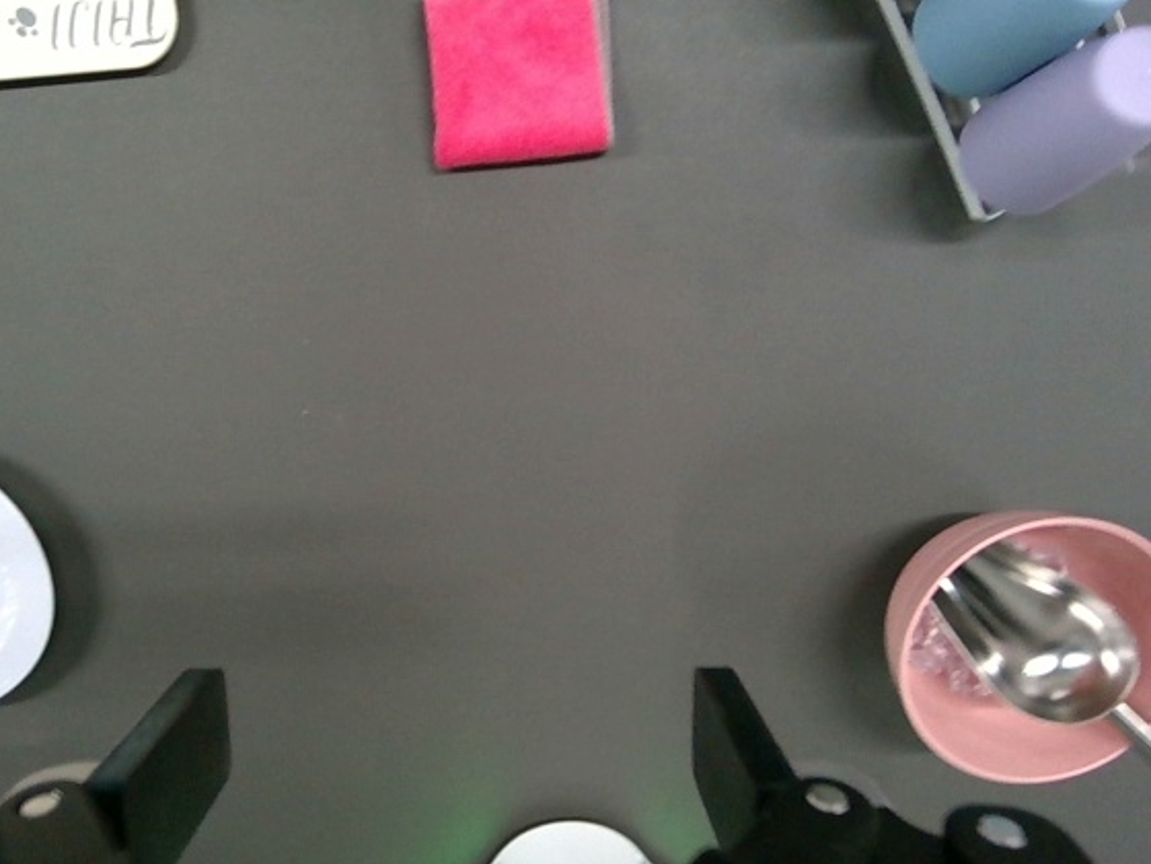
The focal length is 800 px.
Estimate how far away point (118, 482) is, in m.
0.608
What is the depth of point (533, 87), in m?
0.525
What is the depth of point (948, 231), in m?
0.563
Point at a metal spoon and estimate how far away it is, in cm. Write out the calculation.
Position in the image: (1047, 640)
Endpoints: (1018, 707), (1095, 595)
Size in pixels = sqrt((1095 - 1018)**2 + (707 - 595)**2) = 136 px
Physical size ~ 9.4 cm
Distance from the camera = focal length * physical size / size in pixels = 800 * 9.4 / 136 = 55.3 cm
